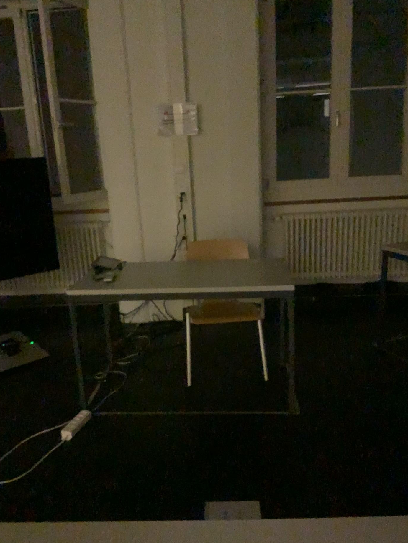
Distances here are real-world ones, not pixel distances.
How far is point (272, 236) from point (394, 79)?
1.65m

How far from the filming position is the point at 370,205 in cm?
411

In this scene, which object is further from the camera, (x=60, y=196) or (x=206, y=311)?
(x=60, y=196)

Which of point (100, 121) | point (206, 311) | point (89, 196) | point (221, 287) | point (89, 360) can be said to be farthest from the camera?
point (89, 196)

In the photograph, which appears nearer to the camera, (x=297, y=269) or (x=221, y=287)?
(x=221, y=287)

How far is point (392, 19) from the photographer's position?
3867mm

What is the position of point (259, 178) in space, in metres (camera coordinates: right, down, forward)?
(0.43, -0.72, 3.68)

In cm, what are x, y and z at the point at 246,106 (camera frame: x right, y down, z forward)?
(32, -123, 352)

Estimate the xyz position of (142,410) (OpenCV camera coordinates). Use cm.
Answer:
(-35, 79, 268)

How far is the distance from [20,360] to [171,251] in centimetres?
137

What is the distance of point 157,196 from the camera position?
375 cm

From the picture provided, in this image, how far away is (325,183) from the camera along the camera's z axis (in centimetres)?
417

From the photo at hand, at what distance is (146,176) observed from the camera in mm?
3707

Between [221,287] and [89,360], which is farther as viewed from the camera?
[89,360]

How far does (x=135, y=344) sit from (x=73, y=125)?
6.55 ft

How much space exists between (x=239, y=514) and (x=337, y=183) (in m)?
3.04

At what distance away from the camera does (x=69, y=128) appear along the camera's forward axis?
4.12m

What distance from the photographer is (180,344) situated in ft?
11.6

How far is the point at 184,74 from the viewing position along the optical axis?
3.50 meters

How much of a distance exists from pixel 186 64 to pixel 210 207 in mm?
1077

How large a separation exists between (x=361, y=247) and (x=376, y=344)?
1.12 meters

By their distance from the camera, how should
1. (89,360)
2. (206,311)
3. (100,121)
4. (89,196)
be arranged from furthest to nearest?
(89,196)
(100,121)
(89,360)
(206,311)

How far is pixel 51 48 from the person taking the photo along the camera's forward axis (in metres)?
3.98
